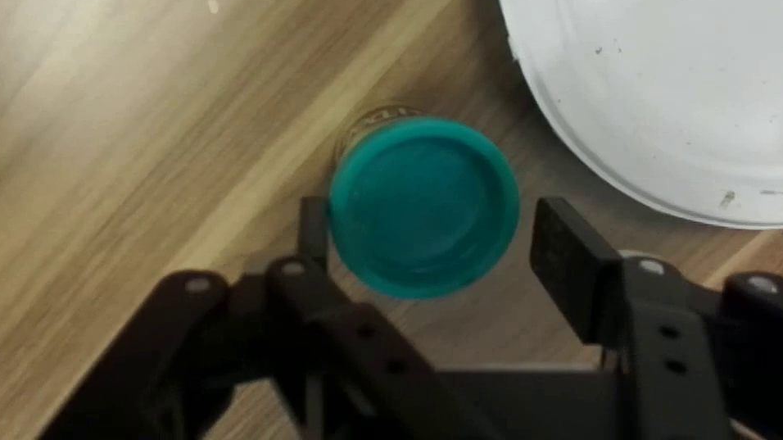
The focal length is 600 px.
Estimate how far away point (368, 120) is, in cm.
19.0
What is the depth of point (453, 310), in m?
0.23
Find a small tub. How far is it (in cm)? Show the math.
Position in the image: (423, 206)
Edge pixels: (330, 183), (514, 234)
Span in the image = sqrt((514 - 330)**2 + (234 - 183)**2) = 191 px
Actual span ~ 5.1 cm
Distance = focal length * actual span / span in the image = 600 * 5.1 / 191 = 16.0 cm
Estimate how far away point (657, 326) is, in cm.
9.7
